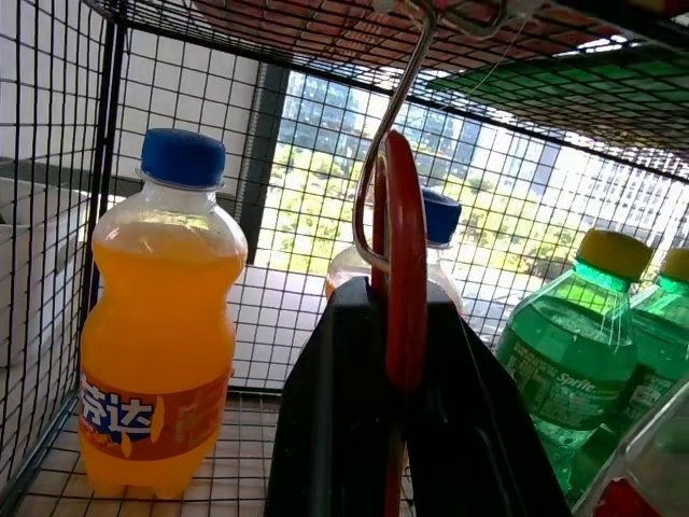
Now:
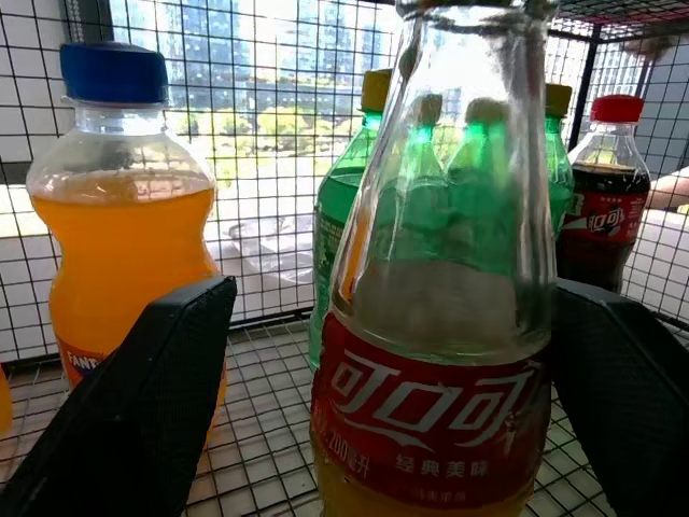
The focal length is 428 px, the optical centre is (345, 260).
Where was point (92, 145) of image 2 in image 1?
moved
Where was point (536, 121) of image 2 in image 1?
moved
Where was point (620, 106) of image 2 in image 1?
out of view
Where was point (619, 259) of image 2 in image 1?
out of view
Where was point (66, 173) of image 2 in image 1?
moved
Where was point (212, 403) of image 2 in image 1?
on the gripper
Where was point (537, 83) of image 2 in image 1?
moved
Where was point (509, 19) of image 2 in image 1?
moved
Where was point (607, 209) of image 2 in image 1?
out of view
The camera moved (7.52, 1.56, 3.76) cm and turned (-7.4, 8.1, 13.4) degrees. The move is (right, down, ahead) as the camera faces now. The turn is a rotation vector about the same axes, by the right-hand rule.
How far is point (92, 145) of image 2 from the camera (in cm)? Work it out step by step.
Match in image 1: it moved, so can't triangulate
Depth by eye: about 13.3 cm
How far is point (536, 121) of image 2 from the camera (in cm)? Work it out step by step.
Match in image 1: it moved, so can't triangulate
Depth by eye: about 7.8 cm
